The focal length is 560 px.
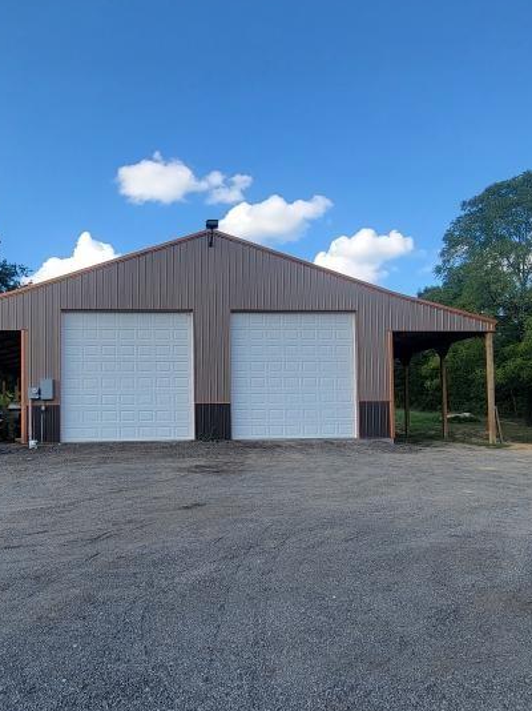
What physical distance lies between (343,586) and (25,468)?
802 cm

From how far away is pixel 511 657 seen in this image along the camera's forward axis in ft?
9.49

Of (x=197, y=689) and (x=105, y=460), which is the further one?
(x=105, y=460)

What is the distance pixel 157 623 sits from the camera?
306 centimetres

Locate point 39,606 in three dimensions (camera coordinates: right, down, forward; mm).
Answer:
(-1431, 1584, 3222)

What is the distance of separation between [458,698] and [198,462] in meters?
8.85

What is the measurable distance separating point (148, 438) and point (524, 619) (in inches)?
464

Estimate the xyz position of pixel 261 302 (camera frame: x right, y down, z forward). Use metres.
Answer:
(-0.25, -1.33, 15.33)

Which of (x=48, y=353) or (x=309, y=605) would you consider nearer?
(x=309, y=605)

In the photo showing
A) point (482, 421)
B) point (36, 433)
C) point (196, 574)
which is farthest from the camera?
point (482, 421)

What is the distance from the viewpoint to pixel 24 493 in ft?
24.2

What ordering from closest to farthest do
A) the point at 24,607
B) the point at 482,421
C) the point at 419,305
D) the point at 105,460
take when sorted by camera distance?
the point at 24,607 < the point at 105,460 < the point at 419,305 < the point at 482,421

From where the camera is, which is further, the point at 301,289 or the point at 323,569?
the point at 301,289

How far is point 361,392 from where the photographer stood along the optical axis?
15665mm

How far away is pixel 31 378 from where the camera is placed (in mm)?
13653

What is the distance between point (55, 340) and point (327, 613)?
40.4 ft

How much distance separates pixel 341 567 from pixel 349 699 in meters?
1.92

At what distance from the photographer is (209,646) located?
2801mm

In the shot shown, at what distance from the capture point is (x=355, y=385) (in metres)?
15.7

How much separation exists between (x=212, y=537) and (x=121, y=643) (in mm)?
2319

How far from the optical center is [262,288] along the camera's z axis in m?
15.4

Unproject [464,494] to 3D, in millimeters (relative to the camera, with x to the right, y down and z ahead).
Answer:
(2625, 1937, 7889)

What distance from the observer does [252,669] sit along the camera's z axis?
259 cm
